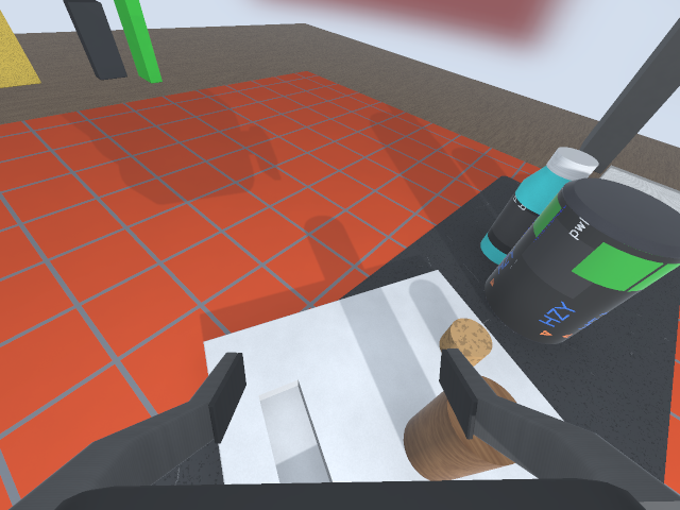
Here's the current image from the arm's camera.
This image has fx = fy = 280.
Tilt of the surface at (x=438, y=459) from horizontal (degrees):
90
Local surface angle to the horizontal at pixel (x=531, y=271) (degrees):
90
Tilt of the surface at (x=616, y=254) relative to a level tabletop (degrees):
90
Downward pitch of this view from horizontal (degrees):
46
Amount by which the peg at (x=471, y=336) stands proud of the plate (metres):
0.020
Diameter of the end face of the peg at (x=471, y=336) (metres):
0.028
